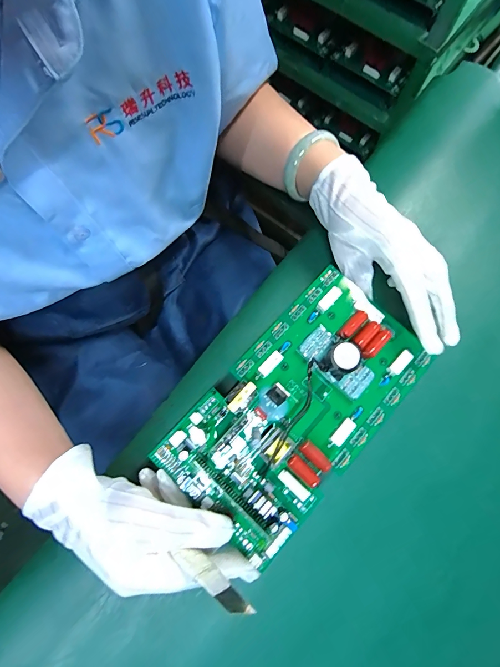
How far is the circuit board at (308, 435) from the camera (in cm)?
28.3
